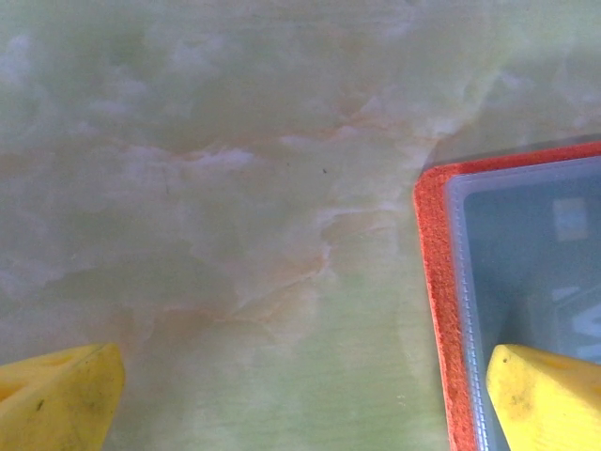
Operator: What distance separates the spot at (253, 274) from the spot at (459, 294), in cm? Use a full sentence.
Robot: The estimated distance from the spot at (459, 294) to the spot at (253, 274) is 6cm.
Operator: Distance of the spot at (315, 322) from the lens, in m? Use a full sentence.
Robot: The spot at (315, 322) appears at a camera distance of 0.10m.
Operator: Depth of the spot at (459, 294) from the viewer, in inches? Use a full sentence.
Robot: The distance between the lens and the spot at (459, 294) is 4in.
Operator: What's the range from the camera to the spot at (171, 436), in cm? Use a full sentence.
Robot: In this image, the depth of the spot at (171, 436) is roughly 10cm.
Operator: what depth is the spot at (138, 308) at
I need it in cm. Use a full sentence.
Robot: From the viewpoint of this photo, the spot at (138, 308) is 10cm away.
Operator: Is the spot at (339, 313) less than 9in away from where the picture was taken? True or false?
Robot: true
